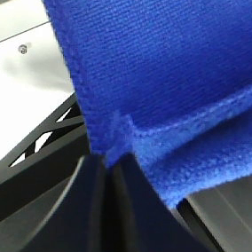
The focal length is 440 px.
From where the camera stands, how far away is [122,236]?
0.286 feet

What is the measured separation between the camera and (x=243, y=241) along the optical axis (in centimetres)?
35.3

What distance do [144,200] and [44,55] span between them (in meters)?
0.369

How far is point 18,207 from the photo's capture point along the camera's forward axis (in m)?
0.270

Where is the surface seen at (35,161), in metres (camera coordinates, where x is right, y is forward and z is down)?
(-0.061, 0.301, 0.024)

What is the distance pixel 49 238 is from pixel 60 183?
0.693 ft

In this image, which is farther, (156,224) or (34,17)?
(34,17)

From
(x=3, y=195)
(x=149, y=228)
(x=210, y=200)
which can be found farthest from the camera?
(x=210, y=200)

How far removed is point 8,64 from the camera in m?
0.431

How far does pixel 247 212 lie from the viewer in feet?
1.171

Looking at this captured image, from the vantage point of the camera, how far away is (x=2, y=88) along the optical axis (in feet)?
1.457

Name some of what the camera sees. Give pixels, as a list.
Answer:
- towel (222, 11)

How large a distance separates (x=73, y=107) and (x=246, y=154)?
290 mm

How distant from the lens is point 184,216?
394 mm

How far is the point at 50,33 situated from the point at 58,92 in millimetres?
74

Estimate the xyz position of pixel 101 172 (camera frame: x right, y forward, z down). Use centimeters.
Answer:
(-0.6, 10.6, 1.1)

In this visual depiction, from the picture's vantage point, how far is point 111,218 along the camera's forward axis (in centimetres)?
10.4
